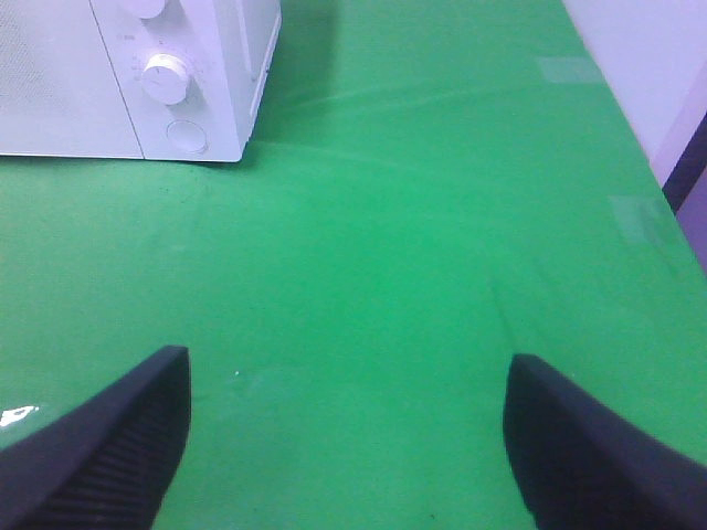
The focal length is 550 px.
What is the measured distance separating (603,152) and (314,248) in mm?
315

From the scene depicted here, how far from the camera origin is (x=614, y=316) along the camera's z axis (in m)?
0.430

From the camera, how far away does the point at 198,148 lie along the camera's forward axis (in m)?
0.518

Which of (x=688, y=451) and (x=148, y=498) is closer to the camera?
(x=148, y=498)

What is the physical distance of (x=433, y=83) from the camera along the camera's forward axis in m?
0.647

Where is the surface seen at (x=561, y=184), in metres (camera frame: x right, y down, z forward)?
(0.199, -0.058, 0.532)

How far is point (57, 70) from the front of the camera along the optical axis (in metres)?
0.465

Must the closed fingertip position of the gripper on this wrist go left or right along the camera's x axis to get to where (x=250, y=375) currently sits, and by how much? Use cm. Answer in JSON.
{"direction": "left", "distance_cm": 7.5}

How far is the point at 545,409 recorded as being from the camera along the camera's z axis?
0.103 meters

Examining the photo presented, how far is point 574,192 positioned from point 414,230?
162 mm

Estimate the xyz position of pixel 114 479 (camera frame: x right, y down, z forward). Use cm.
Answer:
(-3.5, 3.4, 8.1)

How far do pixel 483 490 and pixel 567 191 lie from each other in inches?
11.72

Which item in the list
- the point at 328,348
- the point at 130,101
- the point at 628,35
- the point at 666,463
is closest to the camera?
the point at 666,463

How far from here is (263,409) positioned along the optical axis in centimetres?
37.9

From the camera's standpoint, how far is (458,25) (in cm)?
73.5

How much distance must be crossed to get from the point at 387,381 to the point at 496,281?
13.0cm

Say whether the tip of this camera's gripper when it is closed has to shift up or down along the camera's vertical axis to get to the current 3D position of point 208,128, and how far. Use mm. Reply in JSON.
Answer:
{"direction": "up", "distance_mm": 137}

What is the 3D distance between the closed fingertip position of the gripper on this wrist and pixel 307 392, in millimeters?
278

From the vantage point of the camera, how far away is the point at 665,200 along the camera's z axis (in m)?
0.518

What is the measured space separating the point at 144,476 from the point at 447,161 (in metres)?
0.495

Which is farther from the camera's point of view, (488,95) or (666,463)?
(488,95)

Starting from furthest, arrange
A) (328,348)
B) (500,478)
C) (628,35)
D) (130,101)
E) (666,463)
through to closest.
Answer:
1. (628,35)
2. (130,101)
3. (328,348)
4. (500,478)
5. (666,463)

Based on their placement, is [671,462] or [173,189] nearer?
[671,462]

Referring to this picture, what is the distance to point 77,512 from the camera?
0.069 metres

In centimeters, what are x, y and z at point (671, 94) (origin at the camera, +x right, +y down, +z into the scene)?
(30.2, -14.4, 53.1)

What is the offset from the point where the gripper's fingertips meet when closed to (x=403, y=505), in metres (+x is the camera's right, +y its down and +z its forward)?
(0.030, 0.127, 0.219)
